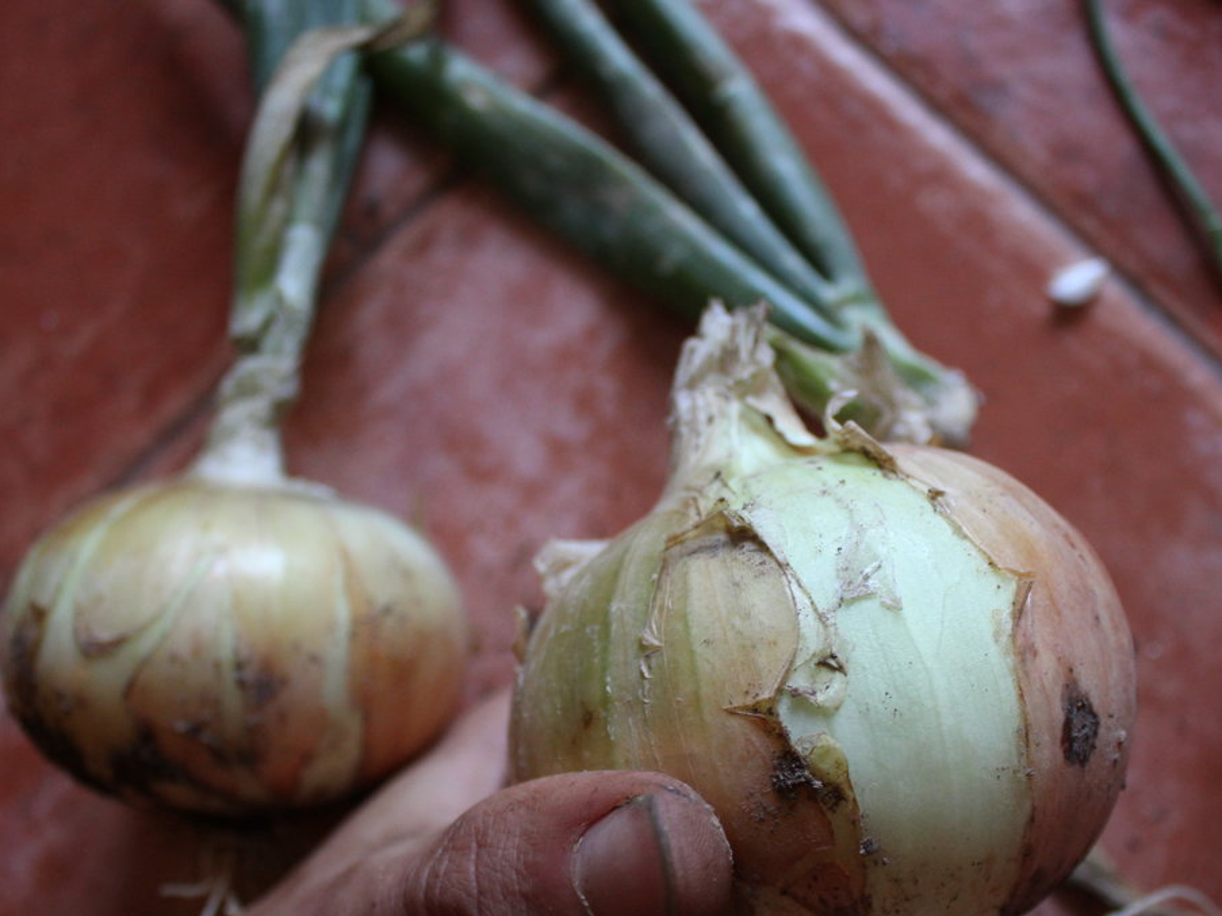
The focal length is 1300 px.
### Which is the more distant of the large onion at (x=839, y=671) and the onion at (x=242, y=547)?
onion

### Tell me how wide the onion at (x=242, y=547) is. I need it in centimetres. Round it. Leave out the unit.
8

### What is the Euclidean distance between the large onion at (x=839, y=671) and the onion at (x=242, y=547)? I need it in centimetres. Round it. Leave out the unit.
15

